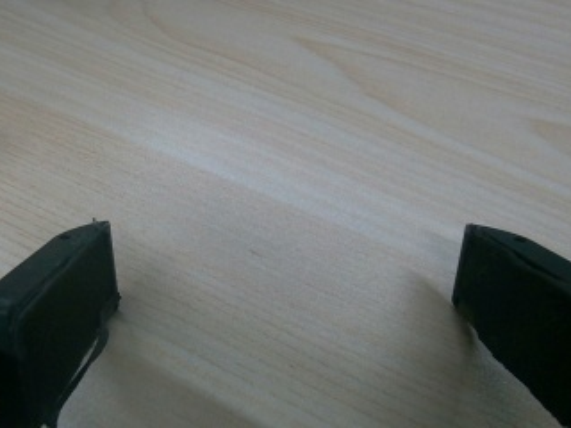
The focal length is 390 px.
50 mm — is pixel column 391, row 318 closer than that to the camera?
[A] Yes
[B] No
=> B
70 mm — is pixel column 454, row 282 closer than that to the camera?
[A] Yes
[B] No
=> B
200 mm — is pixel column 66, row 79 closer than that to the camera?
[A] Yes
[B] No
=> A
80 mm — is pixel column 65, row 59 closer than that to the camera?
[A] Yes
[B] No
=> B
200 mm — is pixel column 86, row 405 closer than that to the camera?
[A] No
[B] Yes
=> B
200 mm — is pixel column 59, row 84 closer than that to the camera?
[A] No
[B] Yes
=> B
